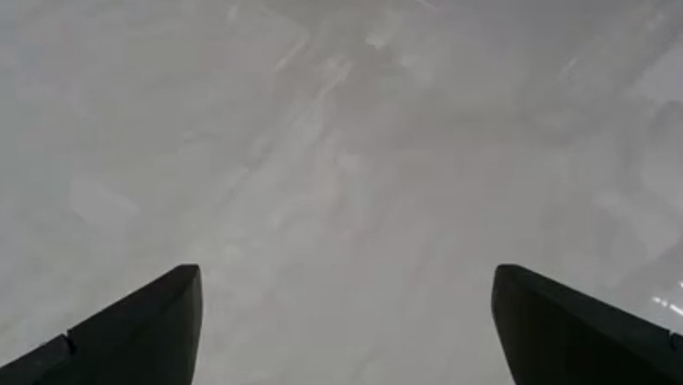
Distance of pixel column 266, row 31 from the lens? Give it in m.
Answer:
About 0.264 m.
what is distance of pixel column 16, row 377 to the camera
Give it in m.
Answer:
About 0.060 m.
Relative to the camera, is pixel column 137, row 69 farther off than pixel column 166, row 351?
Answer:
Yes.
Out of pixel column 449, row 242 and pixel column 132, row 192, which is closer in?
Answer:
Pixel column 132, row 192.
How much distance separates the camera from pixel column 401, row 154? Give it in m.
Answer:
About 0.247 m.
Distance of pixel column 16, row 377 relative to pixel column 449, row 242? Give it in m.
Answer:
About 0.183 m.
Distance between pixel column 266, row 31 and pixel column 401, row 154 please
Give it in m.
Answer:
About 0.089 m.
